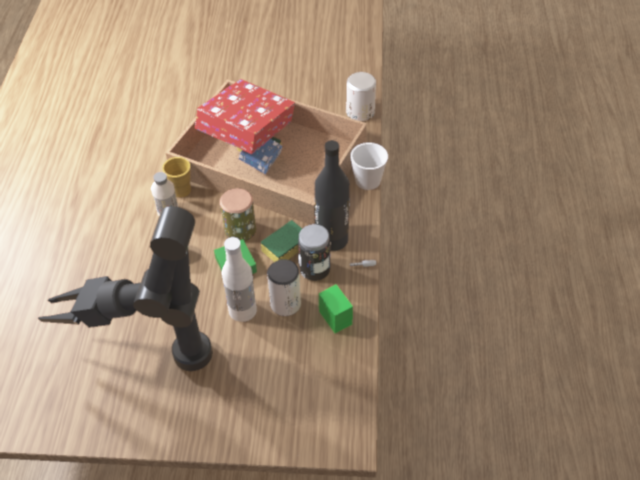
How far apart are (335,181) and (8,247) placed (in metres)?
0.788

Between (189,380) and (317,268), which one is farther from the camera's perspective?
(317,268)

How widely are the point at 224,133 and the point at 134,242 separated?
0.331m

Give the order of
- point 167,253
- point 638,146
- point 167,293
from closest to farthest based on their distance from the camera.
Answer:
1. point 167,253
2. point 167,293
3. point 638,146

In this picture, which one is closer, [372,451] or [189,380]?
[372,451]

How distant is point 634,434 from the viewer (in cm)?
239.8

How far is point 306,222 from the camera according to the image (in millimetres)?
1885

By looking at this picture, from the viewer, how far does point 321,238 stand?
170.0 cm

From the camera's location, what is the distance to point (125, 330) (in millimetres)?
1707

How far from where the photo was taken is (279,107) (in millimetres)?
1971

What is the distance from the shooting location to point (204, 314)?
1730 mm

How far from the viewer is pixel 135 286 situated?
4.784 feet

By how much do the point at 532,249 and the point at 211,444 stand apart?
1.661m

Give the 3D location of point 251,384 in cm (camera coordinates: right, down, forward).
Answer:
(-13.9, 29.3, 162.2)

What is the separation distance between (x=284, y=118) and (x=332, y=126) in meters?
0.133

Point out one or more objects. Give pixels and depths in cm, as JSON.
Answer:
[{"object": "cup", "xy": [370, 160], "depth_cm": 196.3}]

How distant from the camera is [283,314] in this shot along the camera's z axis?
5.628 feet

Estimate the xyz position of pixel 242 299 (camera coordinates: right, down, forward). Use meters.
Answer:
(-0.160, 0.123, 1.654)
